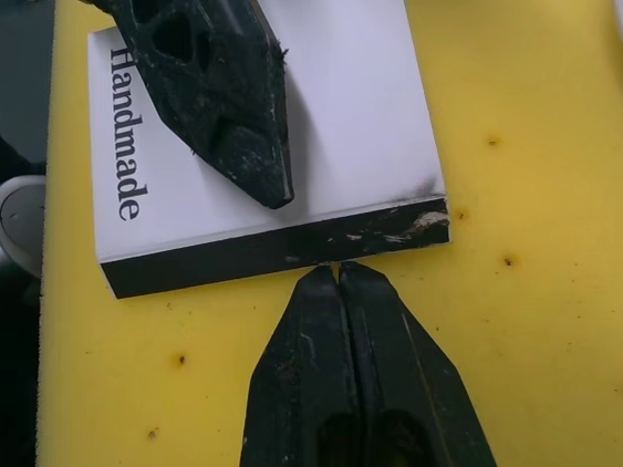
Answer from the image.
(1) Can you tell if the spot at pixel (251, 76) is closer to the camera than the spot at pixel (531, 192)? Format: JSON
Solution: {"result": true}
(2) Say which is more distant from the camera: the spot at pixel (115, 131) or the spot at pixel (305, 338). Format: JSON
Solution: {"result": "spot at pixel (115, 131)"}
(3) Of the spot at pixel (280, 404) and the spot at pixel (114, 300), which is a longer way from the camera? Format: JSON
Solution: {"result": "spot at pixel (114, 300)"}
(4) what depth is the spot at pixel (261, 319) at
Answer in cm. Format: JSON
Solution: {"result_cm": 11}
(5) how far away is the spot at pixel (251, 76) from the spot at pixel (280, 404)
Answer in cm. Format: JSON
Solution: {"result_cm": 6}
